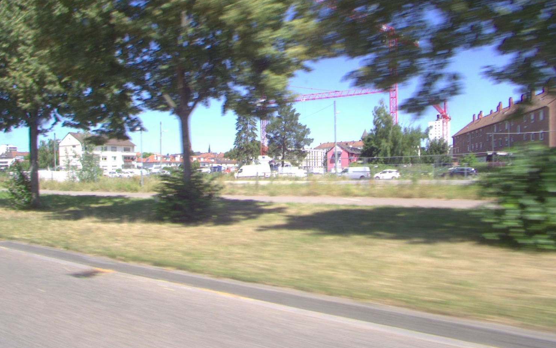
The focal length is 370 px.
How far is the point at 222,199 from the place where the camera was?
19592mm

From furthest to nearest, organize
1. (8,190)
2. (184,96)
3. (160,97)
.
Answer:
(8,190), (160,97), (184,96)

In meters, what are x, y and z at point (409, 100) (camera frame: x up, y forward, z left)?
(1.60, 8.44, -2.97)

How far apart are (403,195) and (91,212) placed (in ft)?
45.1

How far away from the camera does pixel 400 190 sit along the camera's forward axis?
17.6 meters

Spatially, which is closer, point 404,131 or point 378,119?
point 378,119

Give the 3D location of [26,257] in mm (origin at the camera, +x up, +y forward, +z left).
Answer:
(-1597, 7261, 5023)

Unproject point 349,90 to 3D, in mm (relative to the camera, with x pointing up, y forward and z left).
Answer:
(1731, 7971, -1538)

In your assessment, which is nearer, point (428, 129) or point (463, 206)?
point (463, 206)

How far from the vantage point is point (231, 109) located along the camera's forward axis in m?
15.4

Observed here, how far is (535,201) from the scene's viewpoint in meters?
6.54

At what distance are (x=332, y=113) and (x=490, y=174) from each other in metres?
39.2

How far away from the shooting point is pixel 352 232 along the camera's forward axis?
882 centimetres

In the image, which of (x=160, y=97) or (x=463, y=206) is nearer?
(x=463, y=206)

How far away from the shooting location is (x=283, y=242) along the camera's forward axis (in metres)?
7.49

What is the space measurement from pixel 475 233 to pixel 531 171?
145 centimetres

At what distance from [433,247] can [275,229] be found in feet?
12.9

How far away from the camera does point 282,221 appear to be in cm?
1146

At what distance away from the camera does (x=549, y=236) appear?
6768mm

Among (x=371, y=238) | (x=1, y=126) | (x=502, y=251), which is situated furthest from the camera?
(x=1, y=126)

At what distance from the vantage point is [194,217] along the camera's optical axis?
40.9 feet

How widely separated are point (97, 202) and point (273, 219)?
471 inches

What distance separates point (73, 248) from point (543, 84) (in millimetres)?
69899
